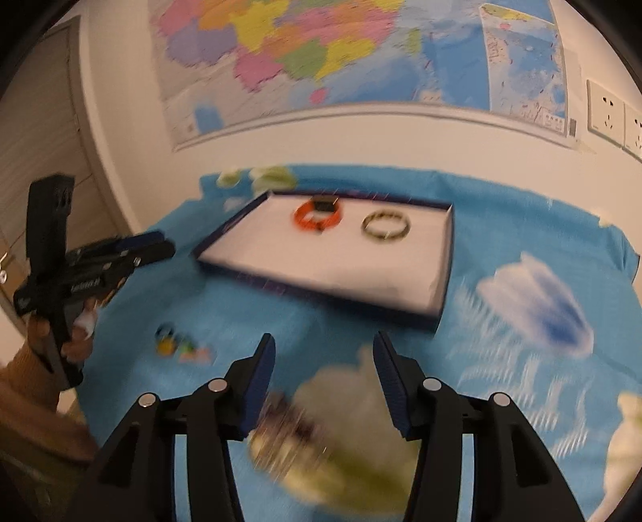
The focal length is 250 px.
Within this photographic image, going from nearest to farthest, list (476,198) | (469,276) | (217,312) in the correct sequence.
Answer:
(469,276)
(217,312)
(476,198)

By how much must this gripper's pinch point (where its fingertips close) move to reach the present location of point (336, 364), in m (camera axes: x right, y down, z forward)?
(0.010, 0.031, 0.054)

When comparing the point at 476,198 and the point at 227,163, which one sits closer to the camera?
the point at 476,198

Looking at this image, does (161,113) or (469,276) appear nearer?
(469,276)

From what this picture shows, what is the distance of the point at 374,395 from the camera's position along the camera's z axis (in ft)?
0.520

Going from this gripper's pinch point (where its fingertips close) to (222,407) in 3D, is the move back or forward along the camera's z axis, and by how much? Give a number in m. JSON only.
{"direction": "back", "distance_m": 0.062}

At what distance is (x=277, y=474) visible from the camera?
12.3 cm

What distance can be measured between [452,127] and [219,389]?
0.405 metres

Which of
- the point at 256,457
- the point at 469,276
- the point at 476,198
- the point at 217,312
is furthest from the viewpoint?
the point at 476,198

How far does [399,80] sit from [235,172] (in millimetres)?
416

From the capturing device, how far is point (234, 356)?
201mm

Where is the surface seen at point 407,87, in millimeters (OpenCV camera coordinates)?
(127, -283, 268)

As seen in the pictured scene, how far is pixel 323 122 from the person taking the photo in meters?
0.370

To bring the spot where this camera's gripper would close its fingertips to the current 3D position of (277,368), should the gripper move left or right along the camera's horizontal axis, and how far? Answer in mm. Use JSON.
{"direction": "left", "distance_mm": 37}

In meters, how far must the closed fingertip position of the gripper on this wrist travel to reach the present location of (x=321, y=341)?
0.075

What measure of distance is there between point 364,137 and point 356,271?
250 mm

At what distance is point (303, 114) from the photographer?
37.3cm

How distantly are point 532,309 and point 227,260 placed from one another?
1.197 ft

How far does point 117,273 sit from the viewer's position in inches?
5.60

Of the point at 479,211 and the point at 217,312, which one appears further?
the point at 479,211

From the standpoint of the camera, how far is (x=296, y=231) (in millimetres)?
335

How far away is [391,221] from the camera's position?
31.4 cm

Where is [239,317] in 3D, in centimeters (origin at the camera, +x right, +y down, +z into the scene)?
(-8.4, 3.9, 23.6)

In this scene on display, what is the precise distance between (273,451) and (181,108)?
748mm

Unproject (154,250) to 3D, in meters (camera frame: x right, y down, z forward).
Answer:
(-0.145, -0.024, 0.177)

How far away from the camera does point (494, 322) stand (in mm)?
178

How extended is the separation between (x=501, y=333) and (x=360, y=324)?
0.424 ft
